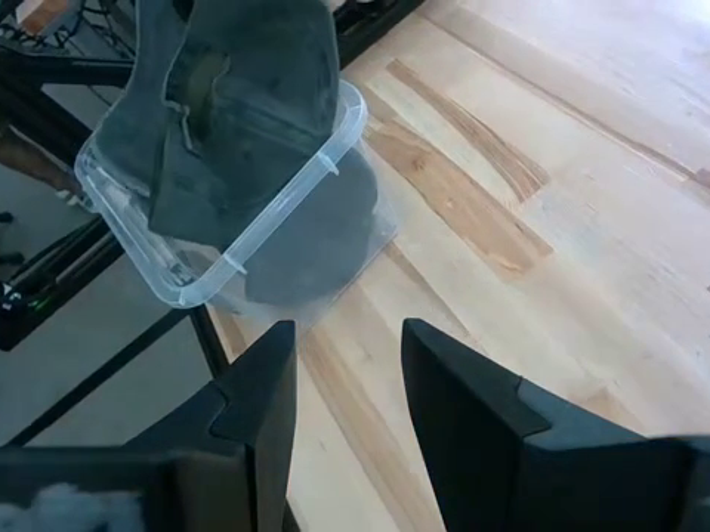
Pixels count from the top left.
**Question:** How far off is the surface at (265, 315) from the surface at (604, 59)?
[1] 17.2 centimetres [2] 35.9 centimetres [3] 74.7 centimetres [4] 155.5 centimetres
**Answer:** 2

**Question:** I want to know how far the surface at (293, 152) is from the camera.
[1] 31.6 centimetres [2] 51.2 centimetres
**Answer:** 1

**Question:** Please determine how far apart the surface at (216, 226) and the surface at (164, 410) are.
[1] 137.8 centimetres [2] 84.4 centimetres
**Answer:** 1

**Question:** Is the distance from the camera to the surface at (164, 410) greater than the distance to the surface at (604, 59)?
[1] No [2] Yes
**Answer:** 2

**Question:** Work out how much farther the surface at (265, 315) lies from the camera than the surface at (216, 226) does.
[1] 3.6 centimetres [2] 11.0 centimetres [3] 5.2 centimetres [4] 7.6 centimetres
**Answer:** 3

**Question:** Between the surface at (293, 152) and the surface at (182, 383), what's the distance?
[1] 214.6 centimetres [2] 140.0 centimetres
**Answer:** 2

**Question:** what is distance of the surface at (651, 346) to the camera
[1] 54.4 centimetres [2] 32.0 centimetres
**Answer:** 2

